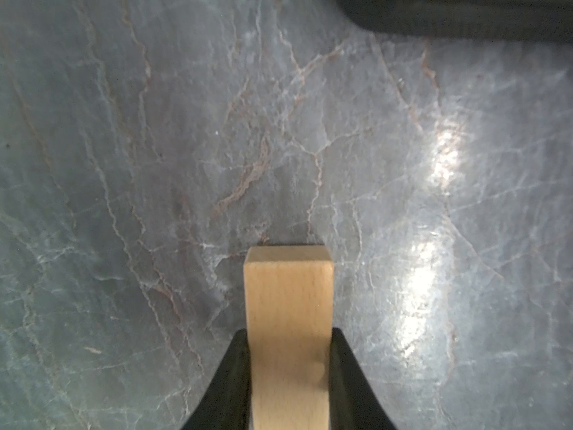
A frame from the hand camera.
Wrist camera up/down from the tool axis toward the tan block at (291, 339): up
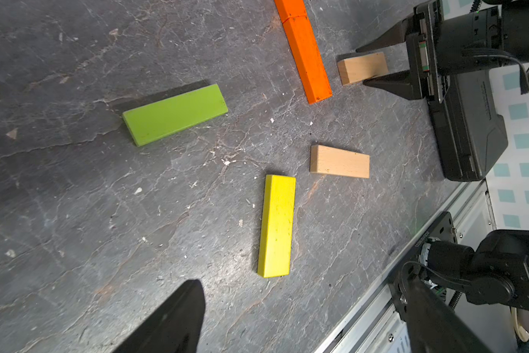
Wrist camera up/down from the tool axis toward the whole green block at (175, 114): up
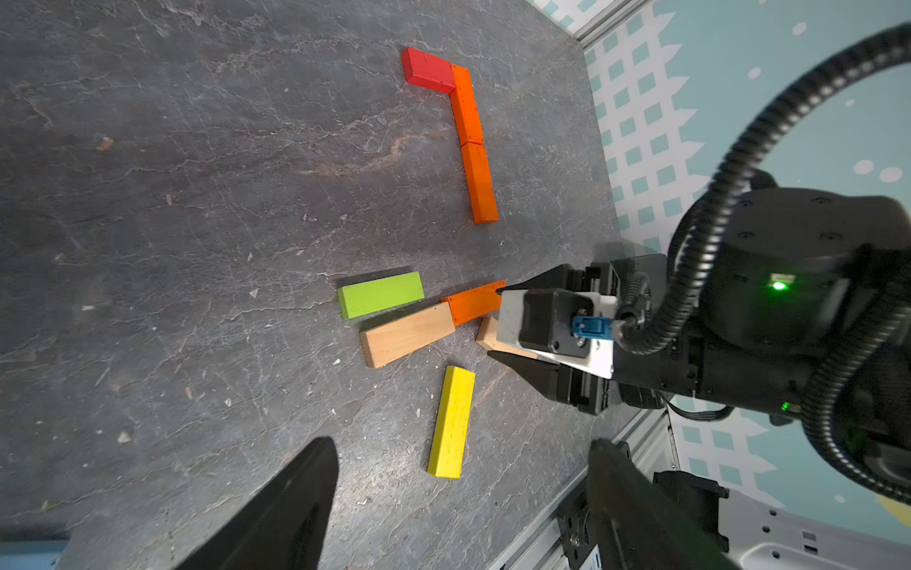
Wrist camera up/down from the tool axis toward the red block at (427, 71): up
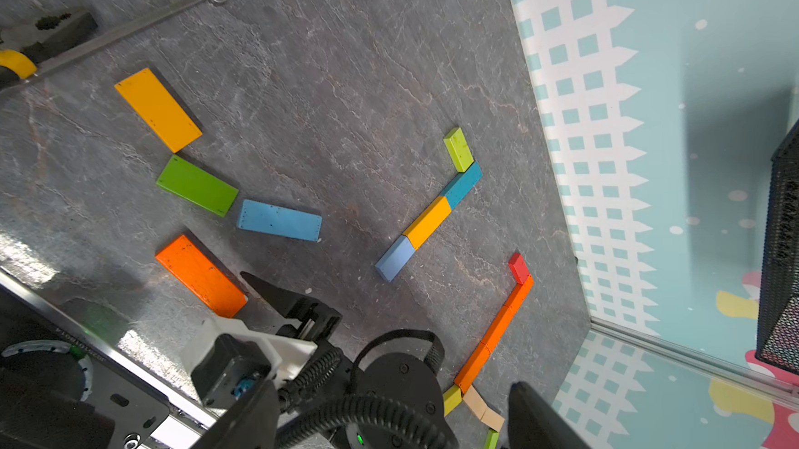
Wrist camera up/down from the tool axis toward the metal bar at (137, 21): up
